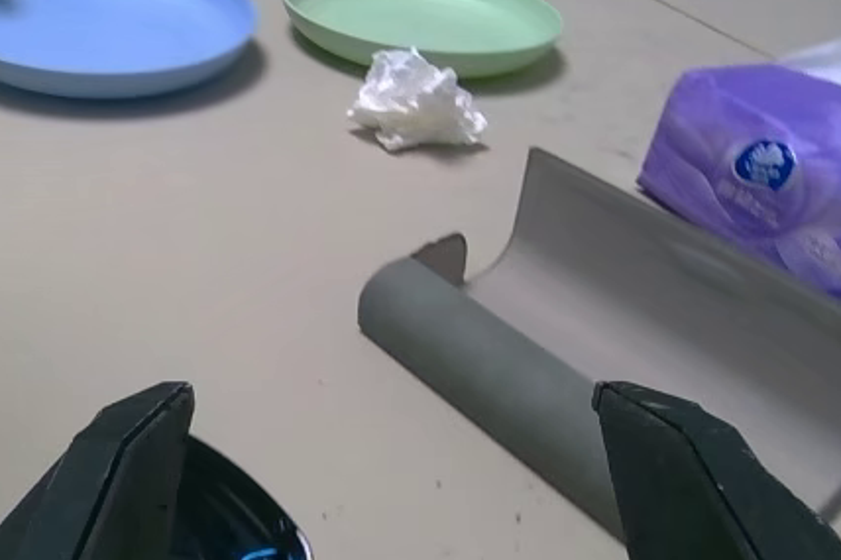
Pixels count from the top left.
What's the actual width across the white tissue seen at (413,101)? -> ~44 mm
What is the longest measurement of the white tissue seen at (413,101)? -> ~65 mm
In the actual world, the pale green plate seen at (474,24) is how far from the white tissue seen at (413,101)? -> ~208 mm
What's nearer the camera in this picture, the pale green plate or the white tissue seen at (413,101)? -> the white tissue
